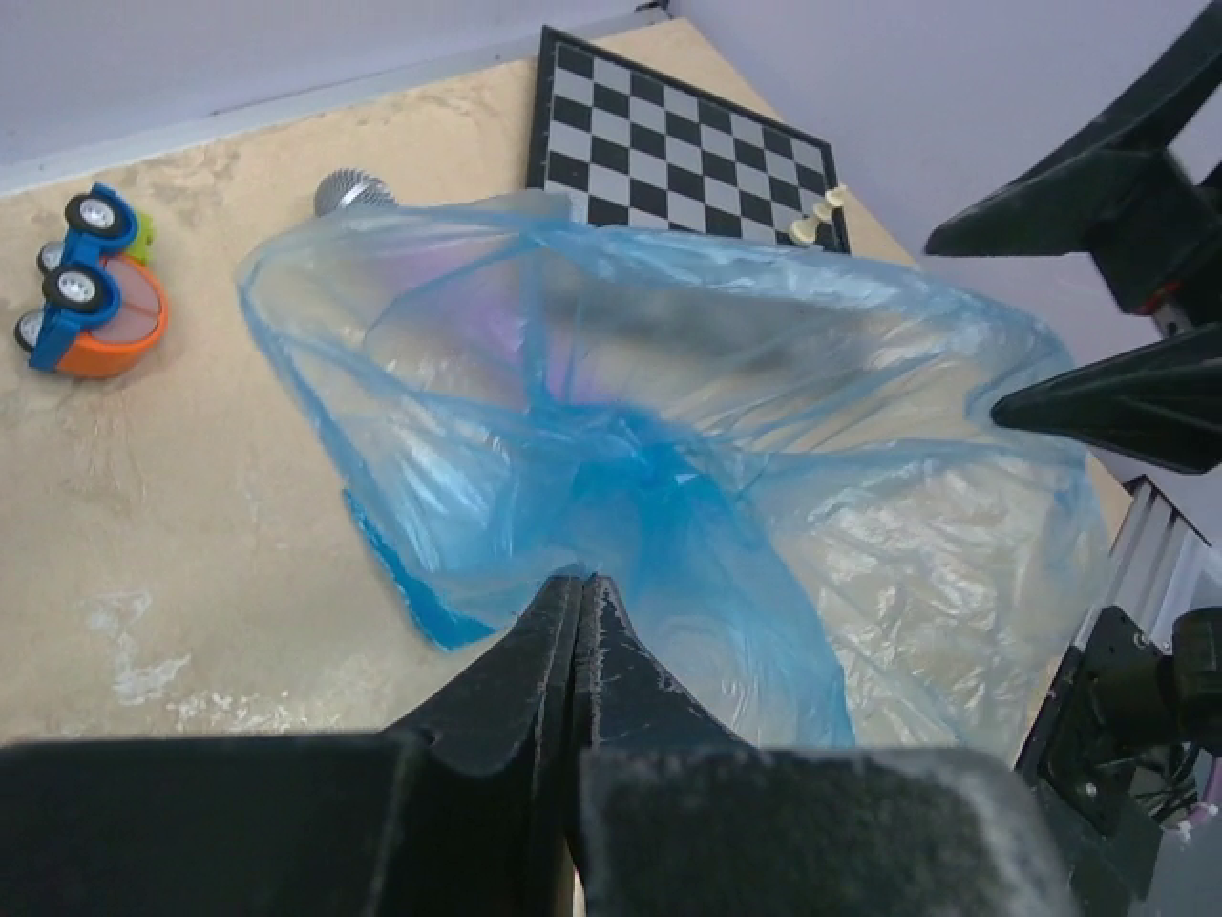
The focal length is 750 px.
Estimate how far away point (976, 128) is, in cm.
70.5
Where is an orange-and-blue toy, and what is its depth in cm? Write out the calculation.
Position in the image: (104, 314)
Endpoints: (74, 375), (129, 206)
Apparent size = √((129 − 74)² + (375 − 206)²) = 178 px
Physical size ≈ 9.5 cm
Depth = focal length × physical size ÷ apparent size = 750 × 9.5 ÷ 178 = 40.0 cm
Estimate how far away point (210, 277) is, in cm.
45.3
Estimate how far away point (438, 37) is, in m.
0.617
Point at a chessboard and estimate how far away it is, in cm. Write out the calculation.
Position in the image: (646, 151)
Endpoints: (535, 111), (794, 218)
Apparent size = √((794 − 535)² + (218 − 111)²) = 280 px
Physical size ≈ 25.3 cm
Depth = focal length × physical size ÷ apparent size = 750 × 25.3 ÷ 280 = 67.8 cm
